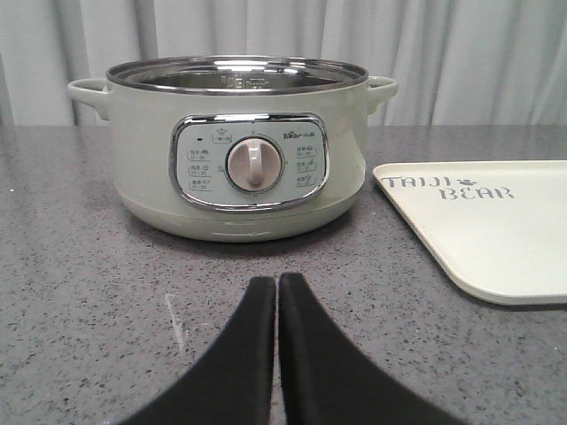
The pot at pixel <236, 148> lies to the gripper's left.
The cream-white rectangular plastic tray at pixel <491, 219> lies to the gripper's right.
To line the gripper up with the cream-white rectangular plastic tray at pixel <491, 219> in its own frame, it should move 21 centimetres to the right and 10 centimetres down.
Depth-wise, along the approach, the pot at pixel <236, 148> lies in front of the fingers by 20 centimetres.
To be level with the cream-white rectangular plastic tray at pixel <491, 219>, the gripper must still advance 28 centimetres.
